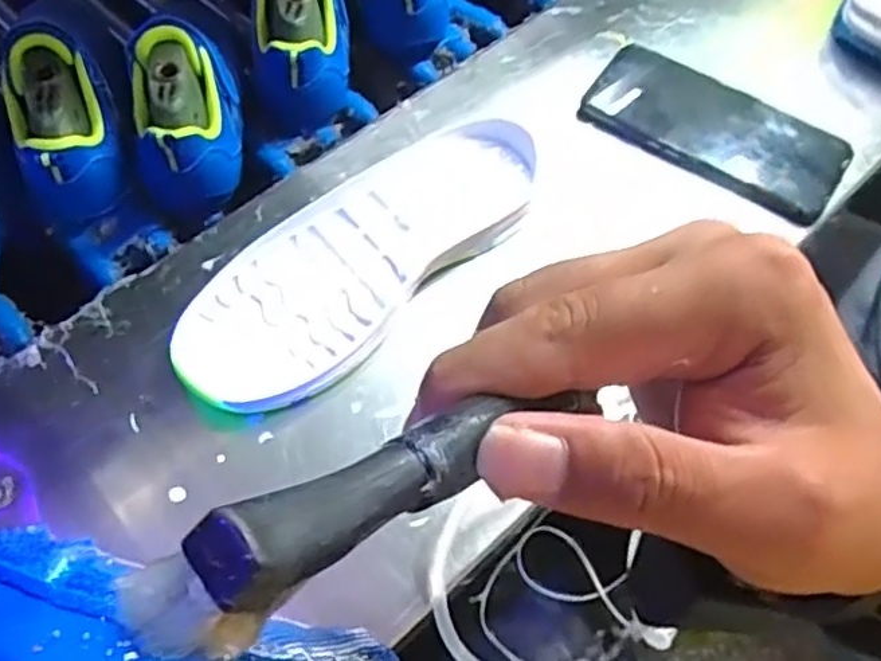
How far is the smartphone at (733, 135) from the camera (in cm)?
49.1
